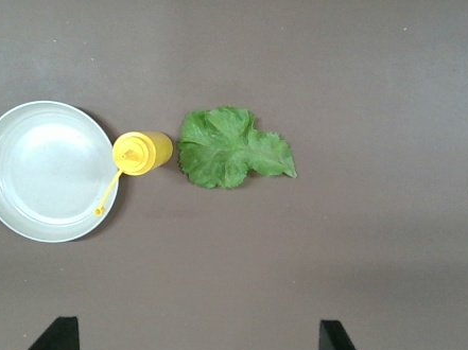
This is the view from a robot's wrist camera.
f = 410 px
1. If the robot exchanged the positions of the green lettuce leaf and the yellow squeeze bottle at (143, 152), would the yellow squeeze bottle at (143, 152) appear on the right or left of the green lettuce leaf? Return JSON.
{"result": "right"}
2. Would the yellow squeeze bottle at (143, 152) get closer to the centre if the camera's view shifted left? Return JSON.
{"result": "yes"}
